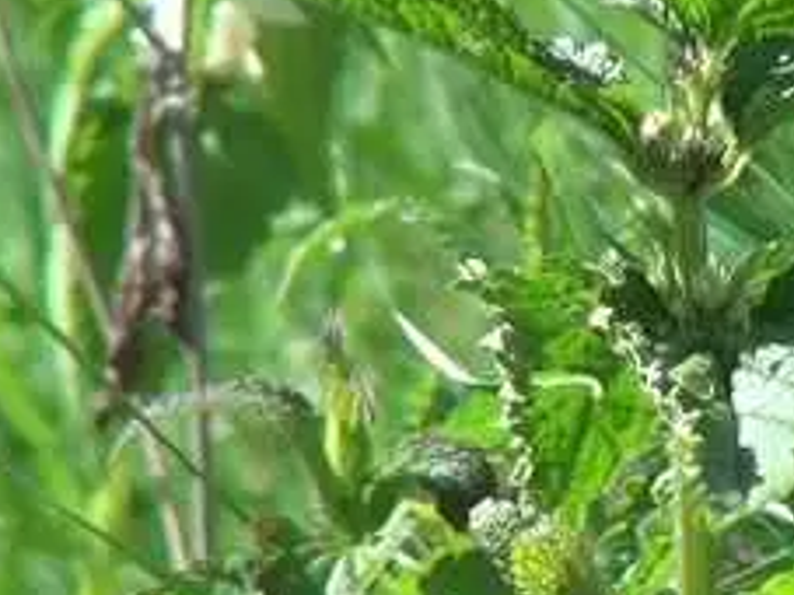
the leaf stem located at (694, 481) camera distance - 24.6 inches.
